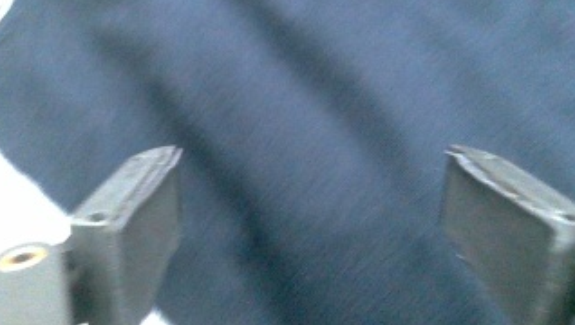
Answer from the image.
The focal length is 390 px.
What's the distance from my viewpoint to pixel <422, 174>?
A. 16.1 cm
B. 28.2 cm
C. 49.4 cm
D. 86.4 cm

A.

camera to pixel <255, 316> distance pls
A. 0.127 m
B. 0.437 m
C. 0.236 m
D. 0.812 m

A.

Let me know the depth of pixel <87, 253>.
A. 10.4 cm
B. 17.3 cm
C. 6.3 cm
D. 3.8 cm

C.

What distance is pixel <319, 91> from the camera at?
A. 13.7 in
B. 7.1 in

B.

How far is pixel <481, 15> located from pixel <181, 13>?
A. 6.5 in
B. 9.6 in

A.

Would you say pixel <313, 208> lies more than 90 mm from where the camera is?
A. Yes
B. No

A.

